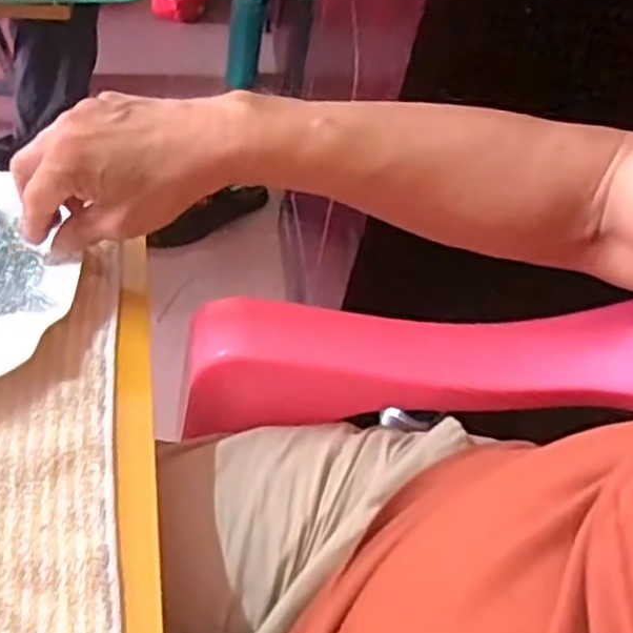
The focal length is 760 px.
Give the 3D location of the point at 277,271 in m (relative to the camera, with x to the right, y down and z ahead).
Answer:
(-0.062, -0.068, 1.118)

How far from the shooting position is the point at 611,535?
0.900ft

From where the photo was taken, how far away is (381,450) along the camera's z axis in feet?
1.58

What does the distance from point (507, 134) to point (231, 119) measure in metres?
0.15

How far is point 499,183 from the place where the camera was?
429mm

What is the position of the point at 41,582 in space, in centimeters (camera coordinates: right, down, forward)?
(-13.0, 12.4, 35.2)

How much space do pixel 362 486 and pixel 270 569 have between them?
0.228ft

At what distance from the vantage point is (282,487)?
44.9cm

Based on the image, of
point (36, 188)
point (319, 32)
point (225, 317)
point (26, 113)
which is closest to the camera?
point (36, 188)

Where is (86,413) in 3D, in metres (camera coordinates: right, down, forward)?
(-0.128, 0.054, 0.411)

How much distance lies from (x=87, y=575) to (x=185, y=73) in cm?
135.9

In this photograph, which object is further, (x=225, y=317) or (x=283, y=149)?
(x=225, y=317)

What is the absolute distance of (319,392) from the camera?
490 mm

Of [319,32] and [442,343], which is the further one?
[319,32]

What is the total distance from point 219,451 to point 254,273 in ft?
2.16

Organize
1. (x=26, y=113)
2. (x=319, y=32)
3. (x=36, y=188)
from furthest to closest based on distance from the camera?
(x=319, y=32) > (x=26, y=113) > (x=36, y=188)

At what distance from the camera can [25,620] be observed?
34.3 cm

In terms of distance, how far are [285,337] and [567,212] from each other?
6.74 inches

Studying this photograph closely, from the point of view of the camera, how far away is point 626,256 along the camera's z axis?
0.44 metres

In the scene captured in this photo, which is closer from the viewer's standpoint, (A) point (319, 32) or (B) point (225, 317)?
(B) point (225, 317)

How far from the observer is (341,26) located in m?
1.45

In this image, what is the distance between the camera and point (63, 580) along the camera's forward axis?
1.154 ft

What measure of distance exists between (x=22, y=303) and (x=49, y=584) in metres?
0.16
